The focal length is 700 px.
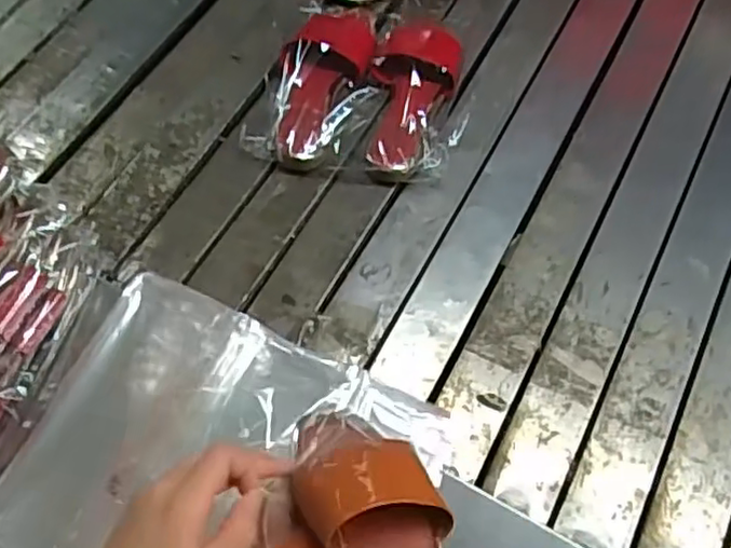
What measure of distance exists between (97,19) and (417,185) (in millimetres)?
449

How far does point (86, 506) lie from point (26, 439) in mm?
90

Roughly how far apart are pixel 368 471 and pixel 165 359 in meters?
0.224

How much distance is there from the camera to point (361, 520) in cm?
48.7

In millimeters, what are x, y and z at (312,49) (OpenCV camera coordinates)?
(-57, -243, 759)

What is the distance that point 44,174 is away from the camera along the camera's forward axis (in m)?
0.744

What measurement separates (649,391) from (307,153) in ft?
1.338

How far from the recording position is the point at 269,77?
0.777 m

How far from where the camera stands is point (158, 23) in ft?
2.786

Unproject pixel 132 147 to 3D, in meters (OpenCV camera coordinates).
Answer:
(-0.252, -0.137, 0.760)

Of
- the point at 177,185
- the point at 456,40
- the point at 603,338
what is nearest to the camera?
the point at 603,338

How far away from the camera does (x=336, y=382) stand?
60.1 centimetres

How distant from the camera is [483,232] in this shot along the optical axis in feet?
2.329

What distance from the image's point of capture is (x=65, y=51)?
825mm

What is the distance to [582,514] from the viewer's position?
0.586m

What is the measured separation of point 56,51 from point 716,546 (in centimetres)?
84.6

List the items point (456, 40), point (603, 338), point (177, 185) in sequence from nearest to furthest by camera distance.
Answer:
point (603, 338) < point (177, 185) < point (456, 40)

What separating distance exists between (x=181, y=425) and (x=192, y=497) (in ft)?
0.658

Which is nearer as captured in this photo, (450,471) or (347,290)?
(450,471)

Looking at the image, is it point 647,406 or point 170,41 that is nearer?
point 647,406

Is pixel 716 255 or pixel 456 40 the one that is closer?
pixel 716 255

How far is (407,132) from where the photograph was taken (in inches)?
28.97

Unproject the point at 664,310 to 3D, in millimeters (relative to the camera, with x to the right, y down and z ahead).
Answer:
(288, 35, 674)
